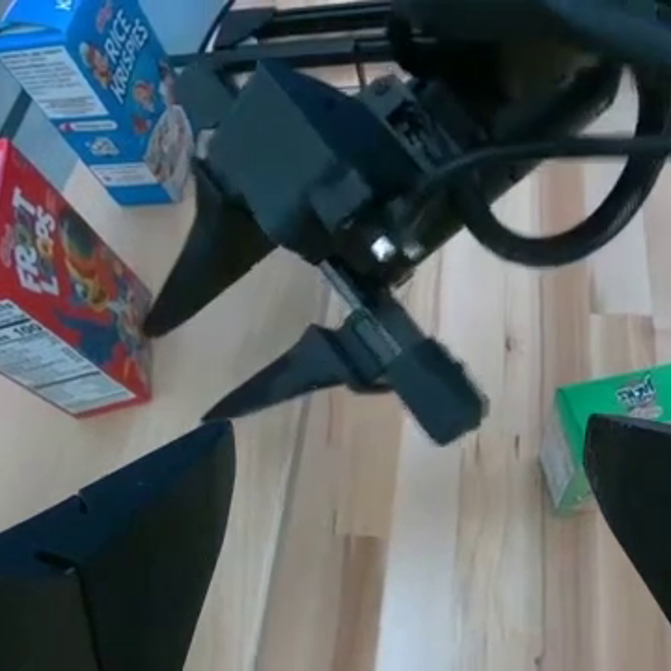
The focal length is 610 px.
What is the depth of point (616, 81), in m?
0.207
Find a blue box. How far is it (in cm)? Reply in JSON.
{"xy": [95, 94], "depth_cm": 30.3}
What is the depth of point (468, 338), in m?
0.463
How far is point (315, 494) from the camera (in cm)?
42.9
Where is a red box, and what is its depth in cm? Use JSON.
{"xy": [21, 280], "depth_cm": 23.8}
